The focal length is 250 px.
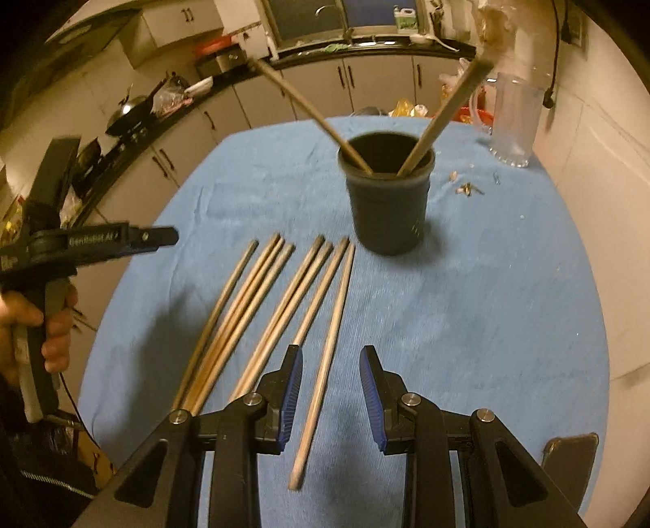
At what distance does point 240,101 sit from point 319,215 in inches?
61.07

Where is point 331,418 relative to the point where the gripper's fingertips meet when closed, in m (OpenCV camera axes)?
(0.001, 0.067, 0.049)

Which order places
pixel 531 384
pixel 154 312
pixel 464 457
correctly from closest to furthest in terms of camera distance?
1. pixel 464 457
2. pixel 531 384
3. pixel 154 312

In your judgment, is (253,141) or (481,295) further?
(253,141)

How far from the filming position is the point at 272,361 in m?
0.213

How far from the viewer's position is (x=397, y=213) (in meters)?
0.195

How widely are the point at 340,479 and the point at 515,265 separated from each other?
0.859ft

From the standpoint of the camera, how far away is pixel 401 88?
0.984 meters

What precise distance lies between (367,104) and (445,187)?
125.2cm

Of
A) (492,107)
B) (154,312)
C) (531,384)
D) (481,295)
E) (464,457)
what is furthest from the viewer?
(492,107)

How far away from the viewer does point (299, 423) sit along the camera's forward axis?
0.590 ft

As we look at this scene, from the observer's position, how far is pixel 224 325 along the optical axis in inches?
9.40

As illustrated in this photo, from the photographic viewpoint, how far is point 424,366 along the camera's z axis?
185 millimetres

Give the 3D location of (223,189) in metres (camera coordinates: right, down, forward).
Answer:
(-0.180, -0.168, 0.377)

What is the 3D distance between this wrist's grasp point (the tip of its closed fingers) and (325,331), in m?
0.088

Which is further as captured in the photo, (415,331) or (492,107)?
(492,107)

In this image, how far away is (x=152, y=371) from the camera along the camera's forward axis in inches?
8.96

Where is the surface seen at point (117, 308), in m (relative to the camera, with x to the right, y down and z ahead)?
(-0.339, 0.034, 0.293)

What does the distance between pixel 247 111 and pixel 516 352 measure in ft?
5.893

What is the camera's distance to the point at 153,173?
834 mm

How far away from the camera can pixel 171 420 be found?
6.3 centimetres

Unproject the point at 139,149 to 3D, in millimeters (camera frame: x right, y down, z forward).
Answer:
(-819, -596, 721)

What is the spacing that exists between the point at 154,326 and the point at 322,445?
0.247 meters

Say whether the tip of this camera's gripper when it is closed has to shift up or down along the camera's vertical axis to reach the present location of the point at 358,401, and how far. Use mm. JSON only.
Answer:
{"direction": "down", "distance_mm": 53}

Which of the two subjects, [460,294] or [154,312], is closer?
[460,294]

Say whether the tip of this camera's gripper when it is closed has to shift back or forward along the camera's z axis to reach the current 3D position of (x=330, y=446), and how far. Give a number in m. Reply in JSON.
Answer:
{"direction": "forward", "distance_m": 0.037}

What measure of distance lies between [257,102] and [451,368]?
1.705m
